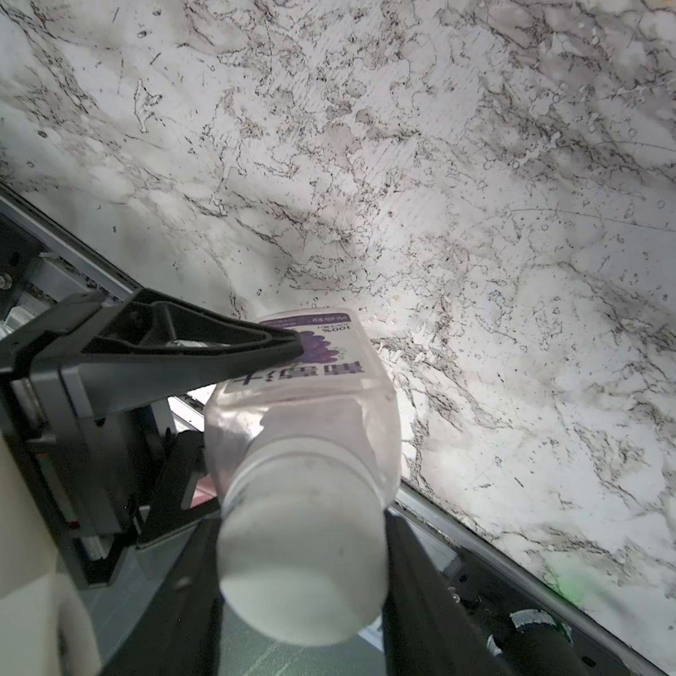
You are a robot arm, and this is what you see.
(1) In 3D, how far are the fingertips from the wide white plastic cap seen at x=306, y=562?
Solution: approximately 0.8 inches
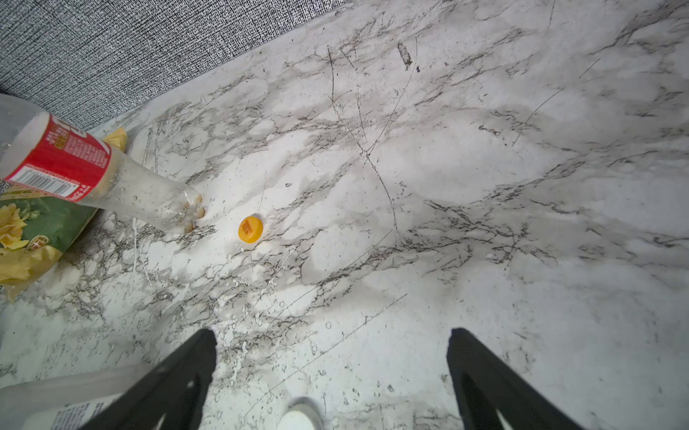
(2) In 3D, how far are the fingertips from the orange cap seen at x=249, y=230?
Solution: approximately 8.3 inches
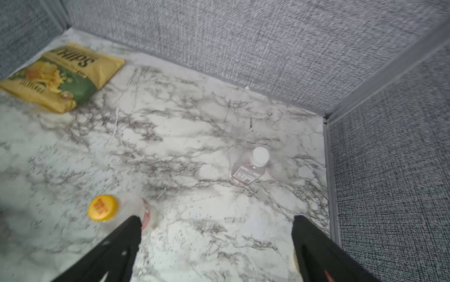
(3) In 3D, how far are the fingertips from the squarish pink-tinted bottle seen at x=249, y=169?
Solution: approximately 11.7 inches
